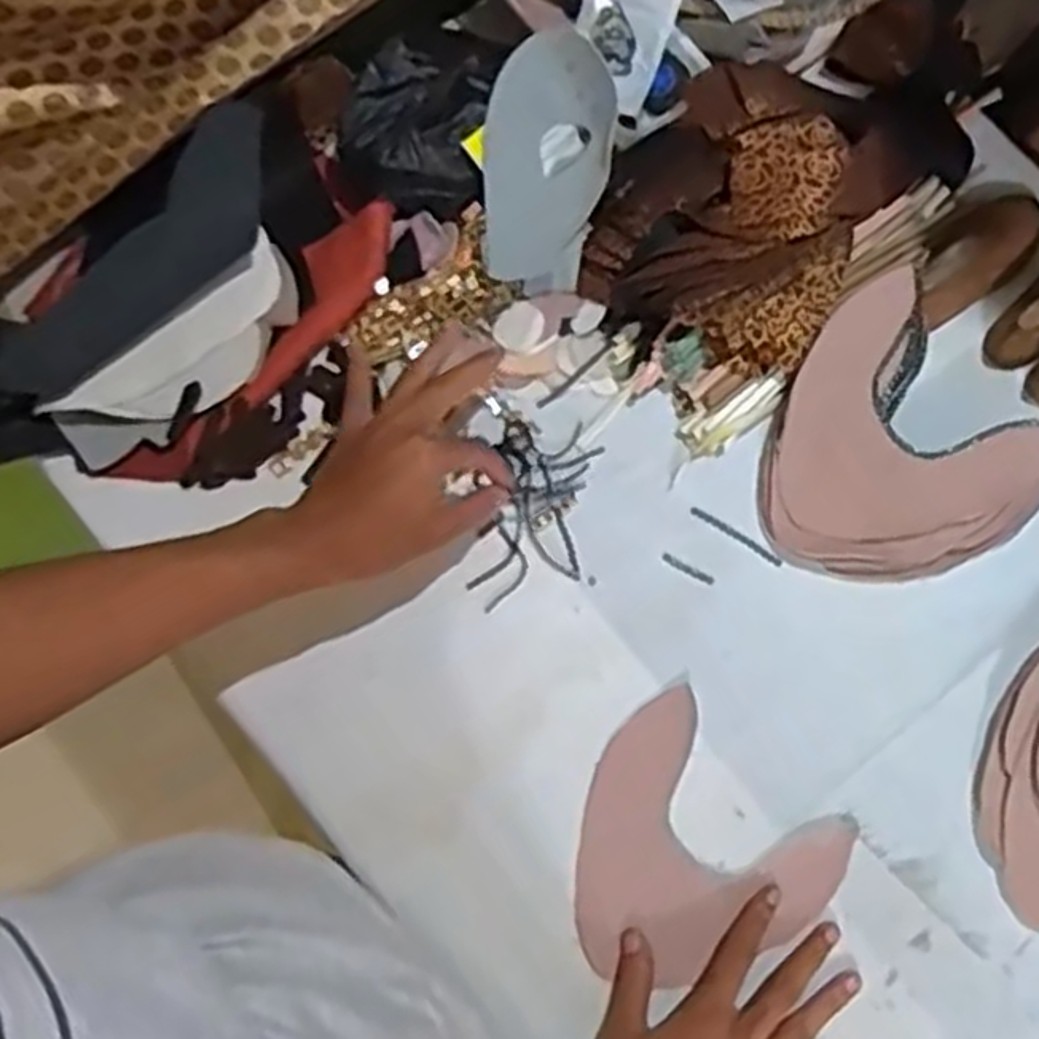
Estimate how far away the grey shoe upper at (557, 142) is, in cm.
72.5
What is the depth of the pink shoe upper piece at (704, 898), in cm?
66.4
